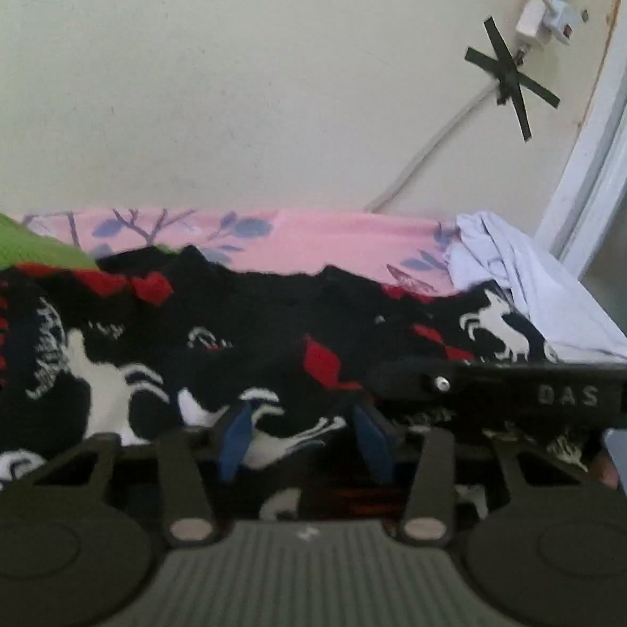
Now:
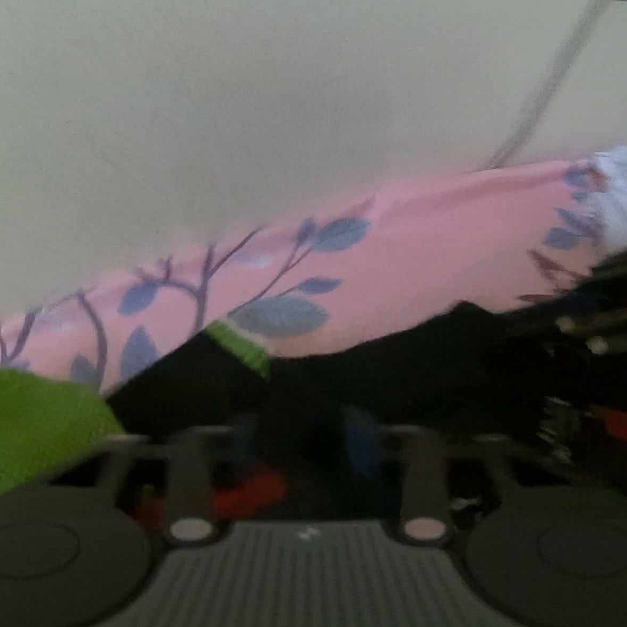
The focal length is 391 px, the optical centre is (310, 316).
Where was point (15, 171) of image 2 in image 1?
[60, 114]
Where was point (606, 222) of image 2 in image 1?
[453, 260]
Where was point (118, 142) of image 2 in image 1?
[131, 122]
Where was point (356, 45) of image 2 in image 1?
[293, 108]
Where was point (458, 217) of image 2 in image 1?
[337, 236]
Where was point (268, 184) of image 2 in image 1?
[212, 186]
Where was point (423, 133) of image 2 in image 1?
[324, 179]
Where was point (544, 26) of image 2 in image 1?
[431, 119]
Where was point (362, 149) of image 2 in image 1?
[280, 180]
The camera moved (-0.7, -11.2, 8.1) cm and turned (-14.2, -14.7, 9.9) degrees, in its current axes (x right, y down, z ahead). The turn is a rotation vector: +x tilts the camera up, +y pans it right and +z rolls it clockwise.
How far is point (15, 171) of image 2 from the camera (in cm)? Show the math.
Match in image 1: (60, 114)
Lens distortion: too large to triangulate
Depth ≈ 16.5 cm
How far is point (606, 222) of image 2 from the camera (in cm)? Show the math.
Match in image 1: (453, 260)
Lens distortion: too large to triangulate
Depth ≈ 22.8 cm
